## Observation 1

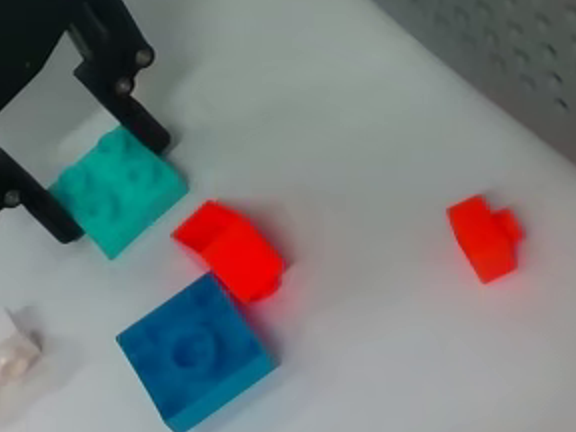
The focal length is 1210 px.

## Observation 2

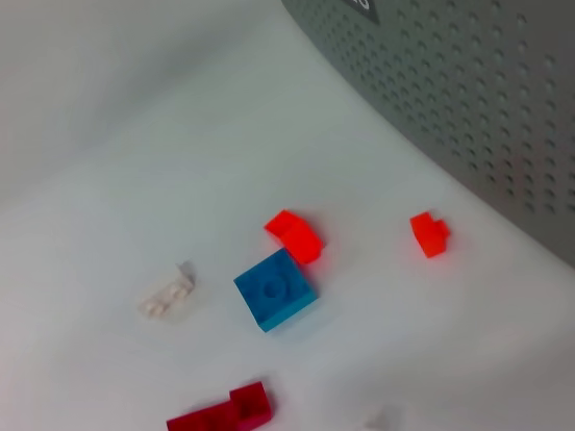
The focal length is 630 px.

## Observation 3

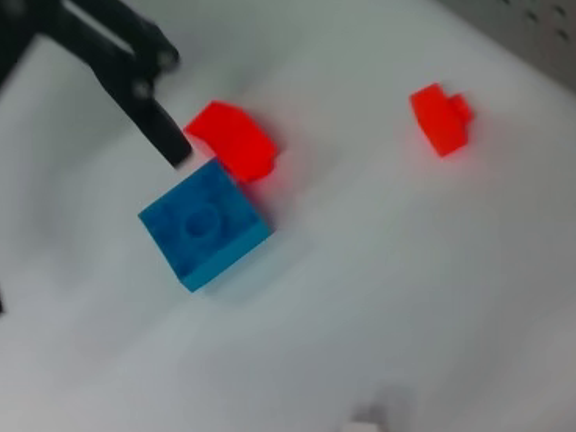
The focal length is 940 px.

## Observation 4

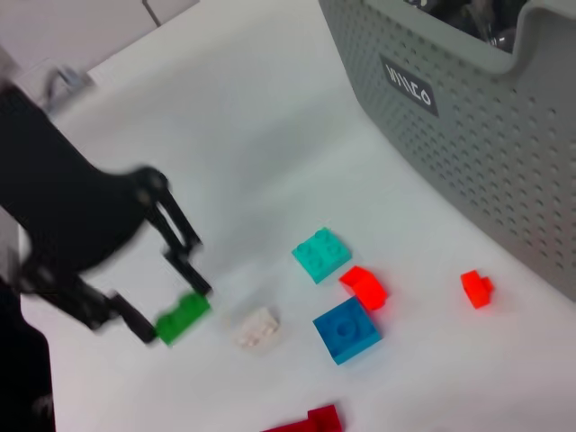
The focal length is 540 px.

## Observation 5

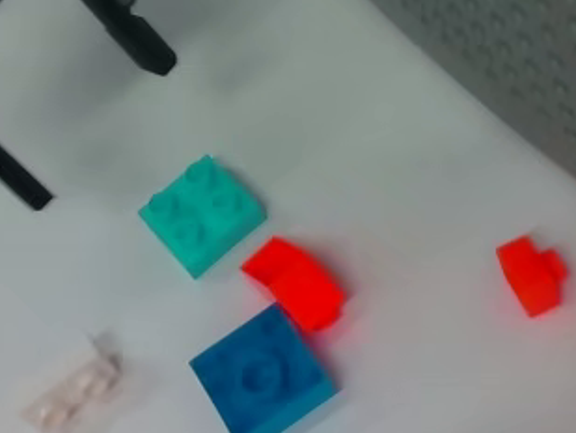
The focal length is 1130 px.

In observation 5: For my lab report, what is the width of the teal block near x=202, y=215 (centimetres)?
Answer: 3.2
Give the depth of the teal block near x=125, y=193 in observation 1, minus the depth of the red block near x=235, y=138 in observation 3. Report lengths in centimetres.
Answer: 5.3
